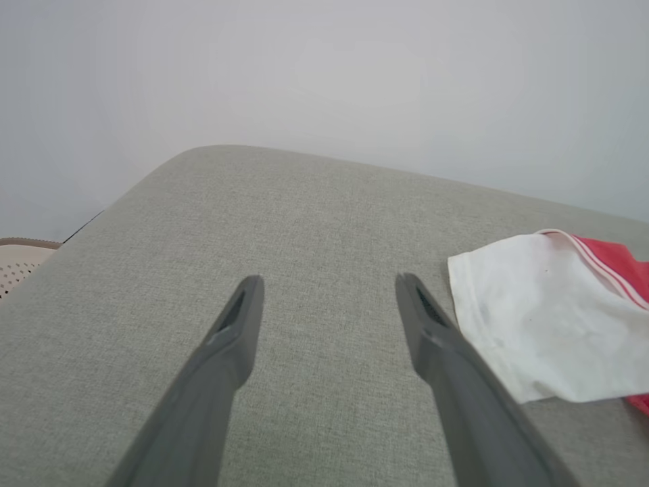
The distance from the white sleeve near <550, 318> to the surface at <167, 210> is 34.5 centimeters.
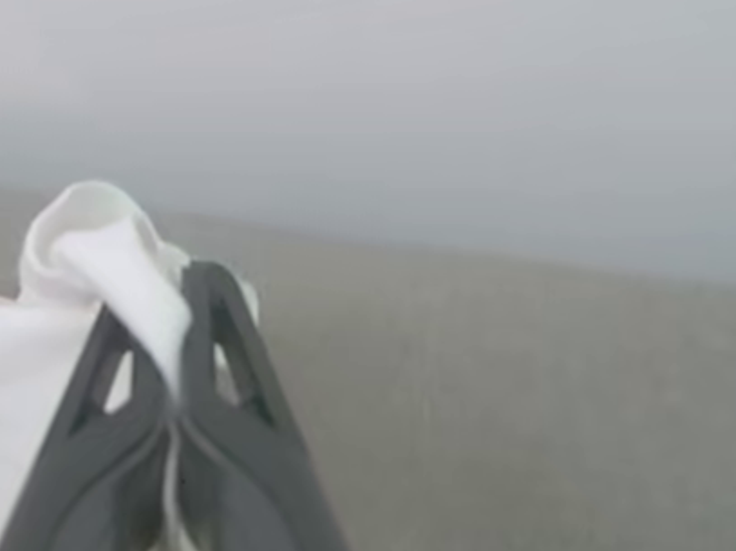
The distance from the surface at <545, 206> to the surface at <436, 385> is 23.4 centimeters.
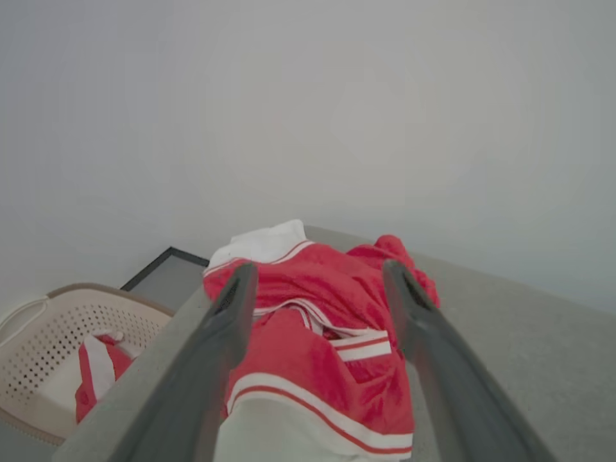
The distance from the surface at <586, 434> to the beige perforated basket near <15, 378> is 79.1 centimeters.
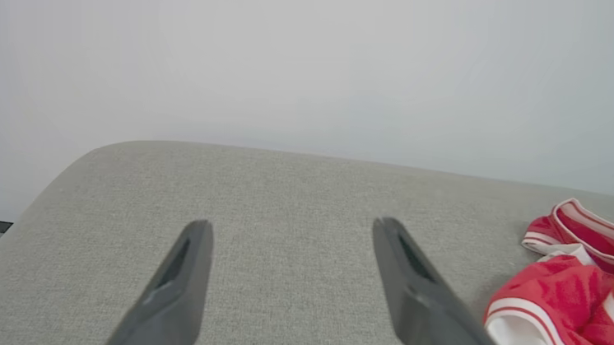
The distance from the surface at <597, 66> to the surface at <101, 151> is 71.5 centimeters.
